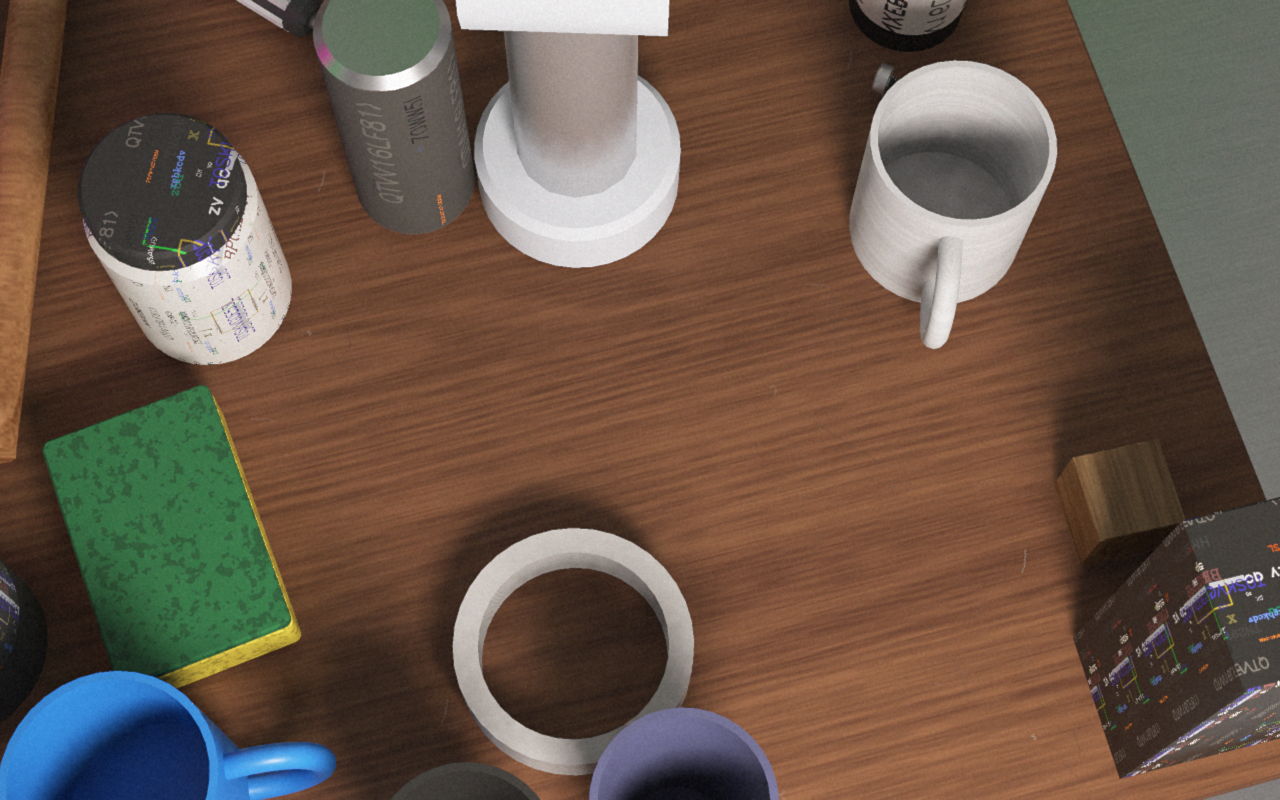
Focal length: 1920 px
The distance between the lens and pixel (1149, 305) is 33.1 inches.
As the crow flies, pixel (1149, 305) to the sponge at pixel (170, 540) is 16.9 inches.
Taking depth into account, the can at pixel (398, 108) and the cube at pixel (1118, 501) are 12.8 inches apart.
